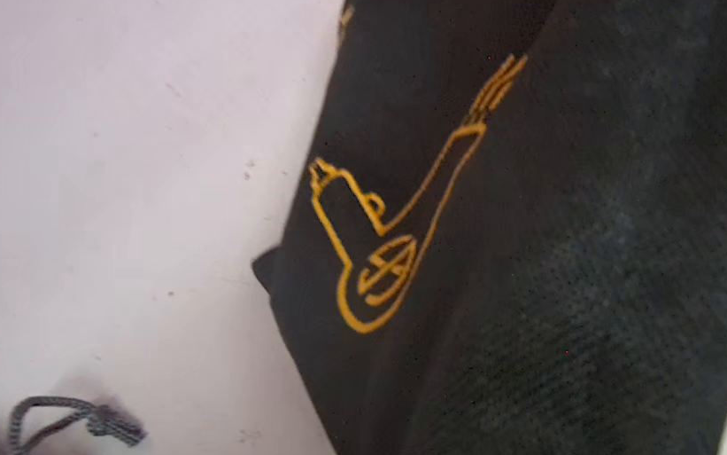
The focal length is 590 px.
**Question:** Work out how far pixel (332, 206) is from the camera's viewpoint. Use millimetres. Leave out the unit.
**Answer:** 205

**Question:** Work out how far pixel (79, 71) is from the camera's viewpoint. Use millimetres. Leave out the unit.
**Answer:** 336

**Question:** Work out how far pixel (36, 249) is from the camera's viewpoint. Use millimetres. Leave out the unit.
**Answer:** 297

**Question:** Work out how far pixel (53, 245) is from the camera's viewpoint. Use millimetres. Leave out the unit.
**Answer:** 295

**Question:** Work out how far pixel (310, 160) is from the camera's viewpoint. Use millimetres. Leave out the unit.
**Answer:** 227

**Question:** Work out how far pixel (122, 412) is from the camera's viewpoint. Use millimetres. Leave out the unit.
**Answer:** 249

